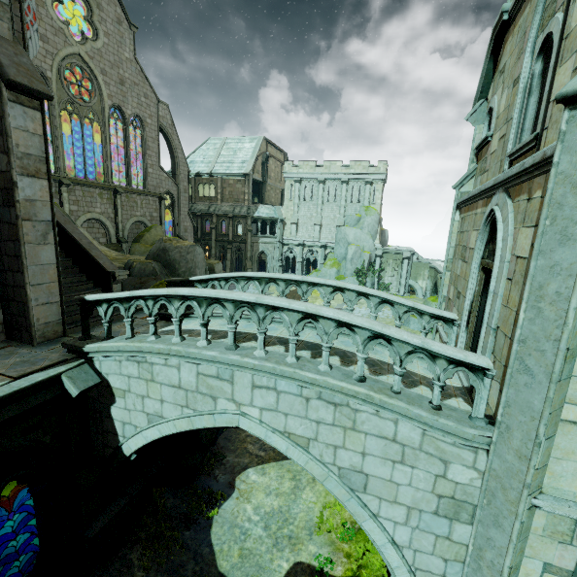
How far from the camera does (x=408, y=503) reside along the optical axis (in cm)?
560

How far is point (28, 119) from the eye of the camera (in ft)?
24.6

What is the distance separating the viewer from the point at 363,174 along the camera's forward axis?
40497 millimetres

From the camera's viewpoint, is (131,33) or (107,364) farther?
(131,33)

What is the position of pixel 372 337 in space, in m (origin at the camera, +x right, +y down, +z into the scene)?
(1.51, 0.88, 5.51)

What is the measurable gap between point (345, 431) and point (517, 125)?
7538 millimetres

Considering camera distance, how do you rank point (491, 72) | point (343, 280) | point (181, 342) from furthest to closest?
point (343, 280)
point (491, 72)
point (181, 342)

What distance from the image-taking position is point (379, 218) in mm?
40532

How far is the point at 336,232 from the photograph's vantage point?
42437 millimetres

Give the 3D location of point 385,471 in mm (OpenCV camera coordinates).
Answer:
(1800, 3396, 5647)

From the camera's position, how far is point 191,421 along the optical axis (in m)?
6.94

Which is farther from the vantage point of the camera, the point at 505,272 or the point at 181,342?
the point at 181,342

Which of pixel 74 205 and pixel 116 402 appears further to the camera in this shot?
pixel 74 205

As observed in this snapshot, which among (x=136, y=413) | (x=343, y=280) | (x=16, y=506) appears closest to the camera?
(x=136, y=413)

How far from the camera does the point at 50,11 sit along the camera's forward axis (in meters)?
22.7

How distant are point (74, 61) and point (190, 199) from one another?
22.6 m

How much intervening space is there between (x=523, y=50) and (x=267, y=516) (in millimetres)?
14741

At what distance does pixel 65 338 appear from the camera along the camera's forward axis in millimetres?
8766

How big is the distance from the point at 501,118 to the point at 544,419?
25.0ft

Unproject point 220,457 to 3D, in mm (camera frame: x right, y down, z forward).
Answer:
(-2783, 6885, 12644)

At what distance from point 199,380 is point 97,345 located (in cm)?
266

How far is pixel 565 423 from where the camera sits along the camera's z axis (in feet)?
14.2

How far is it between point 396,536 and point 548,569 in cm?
233
